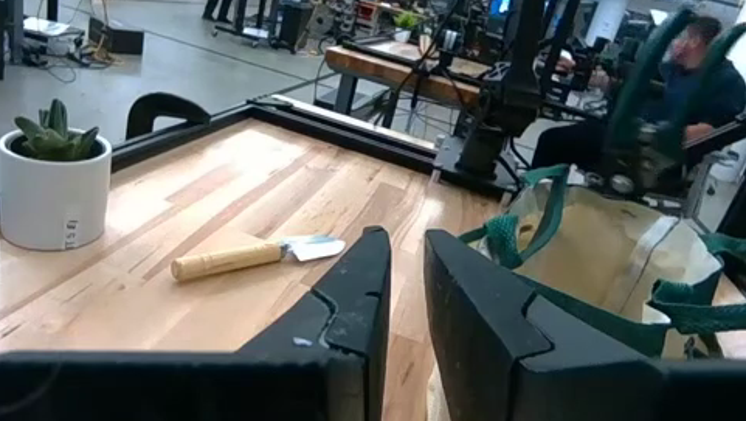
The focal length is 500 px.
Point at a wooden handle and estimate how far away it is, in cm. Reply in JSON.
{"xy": [194, 267], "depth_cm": 39.2}
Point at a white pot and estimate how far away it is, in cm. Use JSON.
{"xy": [51, 191], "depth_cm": 37.7}
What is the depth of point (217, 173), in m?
0.609
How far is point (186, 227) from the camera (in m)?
0.466
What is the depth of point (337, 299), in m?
0.072
